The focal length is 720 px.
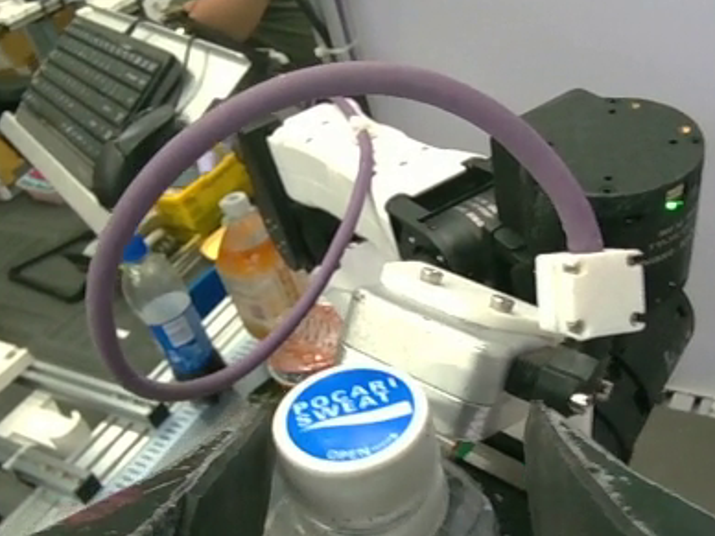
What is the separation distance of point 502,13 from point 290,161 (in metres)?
0.293

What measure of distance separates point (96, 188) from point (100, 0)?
2.298 metres

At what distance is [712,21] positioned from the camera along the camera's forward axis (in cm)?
55.5

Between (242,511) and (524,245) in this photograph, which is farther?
(524,245)

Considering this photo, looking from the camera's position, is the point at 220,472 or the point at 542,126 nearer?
the point at 220,472

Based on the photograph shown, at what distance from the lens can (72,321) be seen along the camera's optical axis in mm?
2574

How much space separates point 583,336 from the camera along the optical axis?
5.78 inches

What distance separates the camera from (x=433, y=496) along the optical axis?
0.437 ft

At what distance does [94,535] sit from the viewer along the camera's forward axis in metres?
0.083

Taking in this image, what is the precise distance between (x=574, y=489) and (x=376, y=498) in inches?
1.50

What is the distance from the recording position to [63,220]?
3.265m

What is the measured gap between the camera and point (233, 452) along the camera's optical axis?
0.374 ft

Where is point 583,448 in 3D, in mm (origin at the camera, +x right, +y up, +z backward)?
(36, -29, -111)

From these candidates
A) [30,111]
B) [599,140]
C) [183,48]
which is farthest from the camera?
[30,111]

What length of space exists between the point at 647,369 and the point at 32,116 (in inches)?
31.74

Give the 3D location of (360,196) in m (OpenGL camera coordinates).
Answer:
(0.002, 0.036, -0.373)

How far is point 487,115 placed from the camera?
0.515ft

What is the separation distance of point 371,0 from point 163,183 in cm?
60.0

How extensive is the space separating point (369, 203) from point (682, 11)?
0.355m

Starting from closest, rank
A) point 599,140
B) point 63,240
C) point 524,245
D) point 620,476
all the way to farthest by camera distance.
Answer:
1. point 620,476
2. point 599,140
3. point 524,245
4. point 63,240

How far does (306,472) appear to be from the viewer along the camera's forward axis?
12.2 centimetres

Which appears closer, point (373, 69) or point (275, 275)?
point (373, 69)

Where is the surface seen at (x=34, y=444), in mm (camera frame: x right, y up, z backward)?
(-403, -222, -919)
